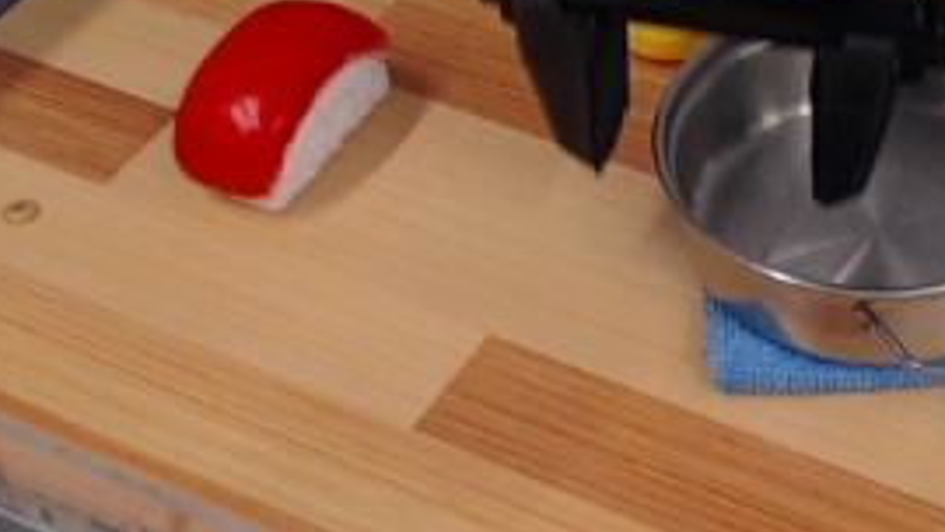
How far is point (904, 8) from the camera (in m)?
0.429
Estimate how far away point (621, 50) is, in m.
0.472
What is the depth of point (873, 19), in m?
0.423
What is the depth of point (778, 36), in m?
0.436
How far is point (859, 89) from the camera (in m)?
0.429
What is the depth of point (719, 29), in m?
0.438
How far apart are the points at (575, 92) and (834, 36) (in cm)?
6.0
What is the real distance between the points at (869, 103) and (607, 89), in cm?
6.6
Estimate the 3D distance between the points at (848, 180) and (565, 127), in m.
0.062
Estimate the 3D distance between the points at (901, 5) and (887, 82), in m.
0.016
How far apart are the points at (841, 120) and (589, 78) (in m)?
0.055
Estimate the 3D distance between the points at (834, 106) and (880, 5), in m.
0.024
